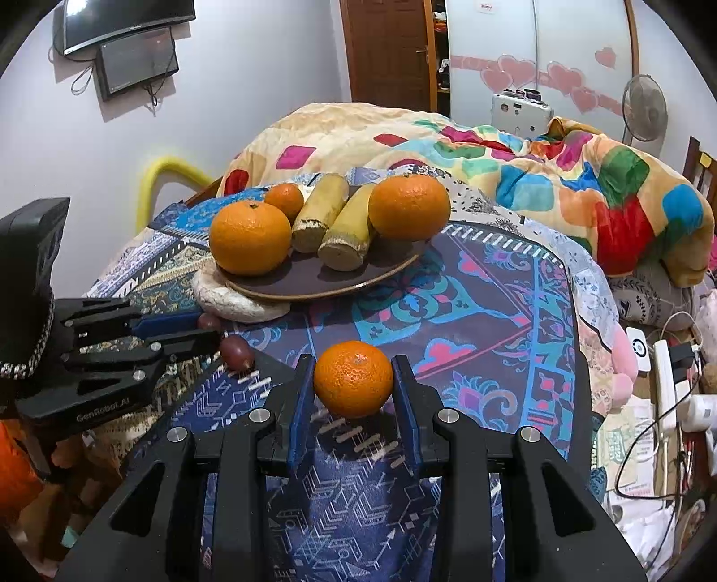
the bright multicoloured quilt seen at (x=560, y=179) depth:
43 cm.
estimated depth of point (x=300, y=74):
164 cm.
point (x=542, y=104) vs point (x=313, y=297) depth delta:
83 cm.
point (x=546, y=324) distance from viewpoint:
16 cm.
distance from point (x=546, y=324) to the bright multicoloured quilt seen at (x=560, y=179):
49 cm.
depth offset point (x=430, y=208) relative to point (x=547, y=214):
-20 cm.
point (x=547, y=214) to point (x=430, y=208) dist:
35 cm.
